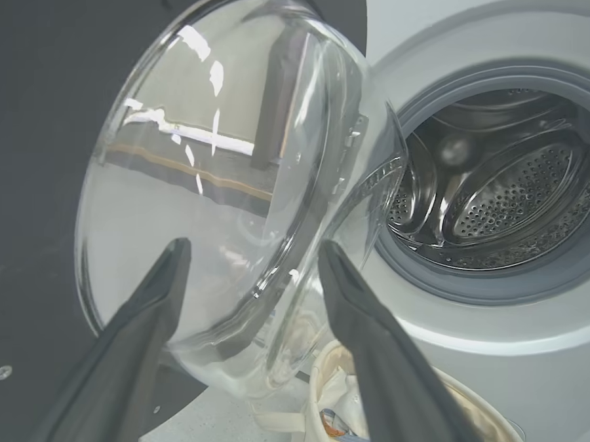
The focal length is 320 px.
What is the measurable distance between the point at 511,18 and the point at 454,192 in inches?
18.96

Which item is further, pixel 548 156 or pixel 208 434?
pixel 548 156

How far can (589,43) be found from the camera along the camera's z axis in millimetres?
356

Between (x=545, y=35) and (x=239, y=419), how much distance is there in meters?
0.717

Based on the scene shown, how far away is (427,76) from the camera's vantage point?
41.5cm

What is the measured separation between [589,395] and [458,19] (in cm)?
56.7

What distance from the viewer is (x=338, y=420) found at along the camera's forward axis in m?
0.495

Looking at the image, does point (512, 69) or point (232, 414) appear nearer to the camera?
point (512, 69)

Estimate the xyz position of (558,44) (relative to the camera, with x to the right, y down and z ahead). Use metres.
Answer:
(0.290, -0.195, 0.364)

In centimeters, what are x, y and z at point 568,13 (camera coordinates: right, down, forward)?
(29.1, -22.1, 34.8)

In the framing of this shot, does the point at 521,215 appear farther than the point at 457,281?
Yes

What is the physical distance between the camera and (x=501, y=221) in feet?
2.597

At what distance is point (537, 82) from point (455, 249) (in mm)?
522

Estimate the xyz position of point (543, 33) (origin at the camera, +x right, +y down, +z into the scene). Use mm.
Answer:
(274, -207, 363)

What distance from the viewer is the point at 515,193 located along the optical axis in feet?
2.497

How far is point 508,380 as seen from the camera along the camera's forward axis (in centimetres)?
53.6

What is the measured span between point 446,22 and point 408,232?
581 millimetres

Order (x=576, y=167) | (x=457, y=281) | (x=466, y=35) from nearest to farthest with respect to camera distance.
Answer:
(x=466, y=35) → (x=457, y=281) → (x=576, y=167)

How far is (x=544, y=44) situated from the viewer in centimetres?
36.8

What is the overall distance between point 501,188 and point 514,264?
0.300m

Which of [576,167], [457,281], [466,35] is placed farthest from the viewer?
[576,167]

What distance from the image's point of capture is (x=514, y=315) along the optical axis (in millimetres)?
513

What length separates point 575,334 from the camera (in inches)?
19.19
